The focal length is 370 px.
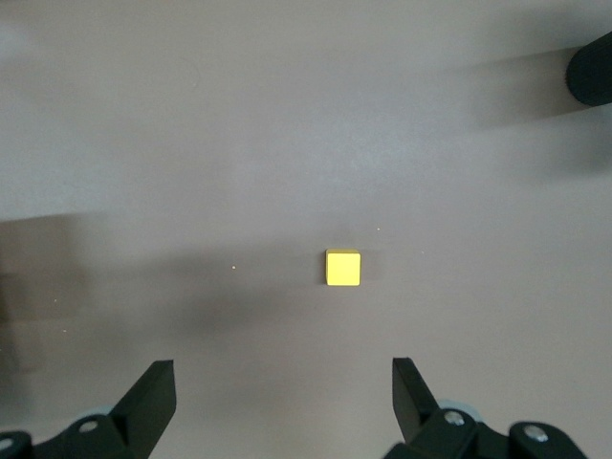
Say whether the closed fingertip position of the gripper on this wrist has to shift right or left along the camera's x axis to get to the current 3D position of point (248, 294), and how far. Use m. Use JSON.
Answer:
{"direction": "left", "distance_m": 0.090}

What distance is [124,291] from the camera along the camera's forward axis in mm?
619

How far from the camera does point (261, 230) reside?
604 millimetres

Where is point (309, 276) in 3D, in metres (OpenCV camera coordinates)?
(0.001, 0.076, 0.612)

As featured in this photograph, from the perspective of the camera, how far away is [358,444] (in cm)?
64.4

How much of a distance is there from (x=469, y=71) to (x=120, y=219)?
1.986ft

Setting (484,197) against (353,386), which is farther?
(353,386)

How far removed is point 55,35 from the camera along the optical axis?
1.882 ft

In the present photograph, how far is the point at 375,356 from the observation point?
62.5 centimetres

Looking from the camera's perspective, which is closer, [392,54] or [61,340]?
[392,54]

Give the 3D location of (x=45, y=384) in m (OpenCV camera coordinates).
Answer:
(-0.460, 0.269, 0.640)

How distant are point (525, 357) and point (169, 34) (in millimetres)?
782

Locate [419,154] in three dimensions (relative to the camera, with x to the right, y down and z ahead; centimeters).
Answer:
(17.6, -12.1, 58.6)

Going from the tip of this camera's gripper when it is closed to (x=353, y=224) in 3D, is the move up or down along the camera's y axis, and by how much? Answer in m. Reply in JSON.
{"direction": "up", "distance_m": 0.071}

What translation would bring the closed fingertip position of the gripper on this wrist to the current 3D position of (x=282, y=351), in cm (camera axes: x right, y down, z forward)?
(-3.3, 14.4, 46.3)

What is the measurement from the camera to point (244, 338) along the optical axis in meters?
0.625

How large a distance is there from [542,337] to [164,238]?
2.136 ft

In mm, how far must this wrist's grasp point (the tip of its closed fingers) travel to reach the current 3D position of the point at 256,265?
453

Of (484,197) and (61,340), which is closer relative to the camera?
(484,197)

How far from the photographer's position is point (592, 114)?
0.574 metres

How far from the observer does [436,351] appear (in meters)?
0.622

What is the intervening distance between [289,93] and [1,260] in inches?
21.85

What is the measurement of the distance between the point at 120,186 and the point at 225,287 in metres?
0.236

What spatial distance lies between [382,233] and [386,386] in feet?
0.867

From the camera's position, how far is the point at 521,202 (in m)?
0.591
